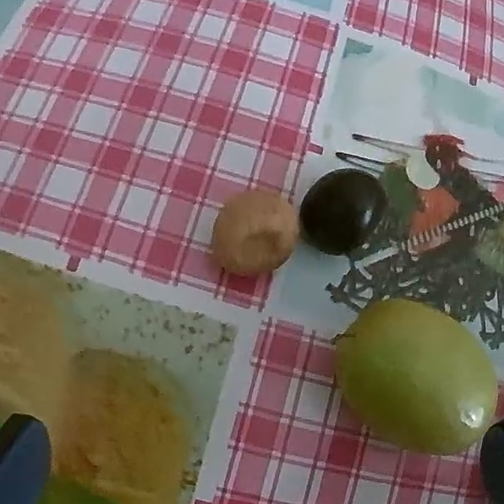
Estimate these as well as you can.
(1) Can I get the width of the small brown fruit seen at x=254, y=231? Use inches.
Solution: around 1.0 in
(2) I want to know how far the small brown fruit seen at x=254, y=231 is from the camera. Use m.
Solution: around 0.149 m
